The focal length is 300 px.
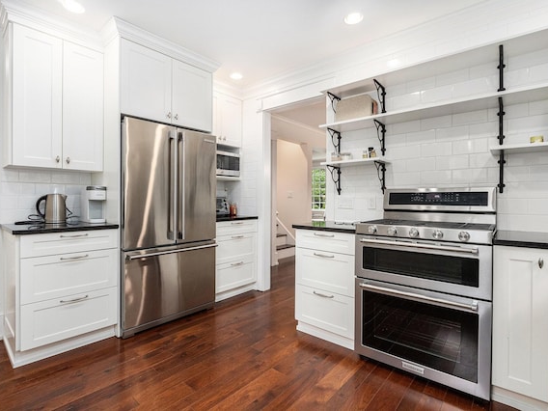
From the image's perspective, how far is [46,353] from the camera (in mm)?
2254

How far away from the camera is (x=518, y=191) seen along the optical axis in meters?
2.26

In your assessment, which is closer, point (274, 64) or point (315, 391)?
point (315, 391)

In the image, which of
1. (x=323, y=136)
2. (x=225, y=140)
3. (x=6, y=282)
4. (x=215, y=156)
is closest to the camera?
(x=6, y=282)

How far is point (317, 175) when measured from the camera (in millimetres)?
8958

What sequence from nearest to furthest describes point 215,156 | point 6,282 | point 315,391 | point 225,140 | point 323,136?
1. point 315,391
2. point 6,282
3. point 215,156
4. point 225,140
5. point 323,136

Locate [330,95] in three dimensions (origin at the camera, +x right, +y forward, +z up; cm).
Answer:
(56, 305, 110)

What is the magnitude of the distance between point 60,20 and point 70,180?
1.40m

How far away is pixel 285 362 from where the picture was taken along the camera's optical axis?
2.26 metres

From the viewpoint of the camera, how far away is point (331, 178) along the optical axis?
128 inches

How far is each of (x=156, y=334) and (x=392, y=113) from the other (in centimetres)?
276

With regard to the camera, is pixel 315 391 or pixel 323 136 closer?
pixel 315 391

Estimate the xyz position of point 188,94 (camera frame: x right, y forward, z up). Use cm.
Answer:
(-90, 315, 117)

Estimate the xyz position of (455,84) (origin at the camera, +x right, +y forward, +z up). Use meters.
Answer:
(1.47, 2.52, 0.98)

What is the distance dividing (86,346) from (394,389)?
2.34m

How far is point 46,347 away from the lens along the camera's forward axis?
225 cm

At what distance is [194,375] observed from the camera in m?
2.05

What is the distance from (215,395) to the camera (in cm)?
185

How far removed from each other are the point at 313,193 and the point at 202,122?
19.4ft

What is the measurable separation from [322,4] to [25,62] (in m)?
2.40

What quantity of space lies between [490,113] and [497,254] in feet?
3.91

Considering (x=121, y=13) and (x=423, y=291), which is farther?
(x=121, y=13)

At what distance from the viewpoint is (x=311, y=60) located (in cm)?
333
